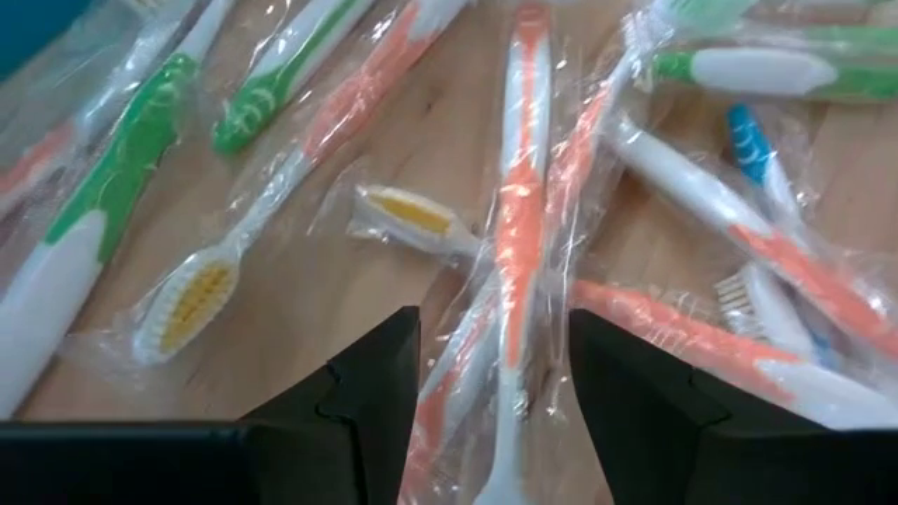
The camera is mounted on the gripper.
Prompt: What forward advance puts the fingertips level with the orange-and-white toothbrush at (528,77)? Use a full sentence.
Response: The gripper's remaining advance to be level with the orange-and-white toothbrush at (528,77) is 2.1 inches.

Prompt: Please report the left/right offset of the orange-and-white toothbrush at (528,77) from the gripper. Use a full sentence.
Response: The left/right gap between the gripper fingers and the orange-and-white toothbrush at (528,77) measures 0.5 inches to the right.

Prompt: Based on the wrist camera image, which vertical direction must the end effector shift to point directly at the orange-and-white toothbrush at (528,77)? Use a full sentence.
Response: In image space, the end effector points at the orange-and-white toothbrush at (528,77) after moving up.

